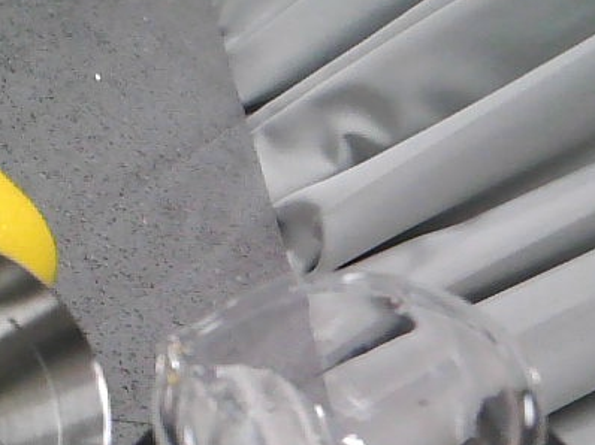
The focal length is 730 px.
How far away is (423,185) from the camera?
0.626 metres

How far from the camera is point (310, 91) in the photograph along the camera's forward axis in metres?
0.736

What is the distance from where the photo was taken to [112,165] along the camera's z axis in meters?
0.529

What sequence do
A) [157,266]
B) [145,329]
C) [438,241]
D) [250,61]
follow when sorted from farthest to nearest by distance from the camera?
1. [250,61]
2. [438,241]
3. [157,266]
4. [145,329]

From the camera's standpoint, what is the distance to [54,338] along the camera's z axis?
12.4 cm

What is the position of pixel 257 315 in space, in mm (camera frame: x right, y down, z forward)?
(-6, 14, 109)

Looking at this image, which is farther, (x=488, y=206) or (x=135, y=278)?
(x=488, y=206)

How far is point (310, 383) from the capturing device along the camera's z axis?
11.2 centimetres

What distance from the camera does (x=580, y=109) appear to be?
582 millimetres

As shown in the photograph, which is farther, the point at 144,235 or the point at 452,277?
the point at 452,277

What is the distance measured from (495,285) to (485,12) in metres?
0.245

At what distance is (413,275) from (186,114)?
247 mm

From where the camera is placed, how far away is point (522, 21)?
643 mm

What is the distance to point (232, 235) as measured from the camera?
626 millimetres

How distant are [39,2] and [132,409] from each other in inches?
12.26

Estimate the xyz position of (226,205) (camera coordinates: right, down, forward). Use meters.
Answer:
(-0.061, -0.015, 0.645)

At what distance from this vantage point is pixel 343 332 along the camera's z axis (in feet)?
0.363

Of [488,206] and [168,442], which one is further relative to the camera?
[488,206]

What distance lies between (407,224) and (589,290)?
181 millimetres

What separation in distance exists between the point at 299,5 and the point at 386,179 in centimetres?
25.2

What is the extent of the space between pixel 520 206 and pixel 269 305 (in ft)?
1.686

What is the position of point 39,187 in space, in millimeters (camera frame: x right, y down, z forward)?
(-152, -20, 451)

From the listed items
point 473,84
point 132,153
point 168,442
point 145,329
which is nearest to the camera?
point 168,442
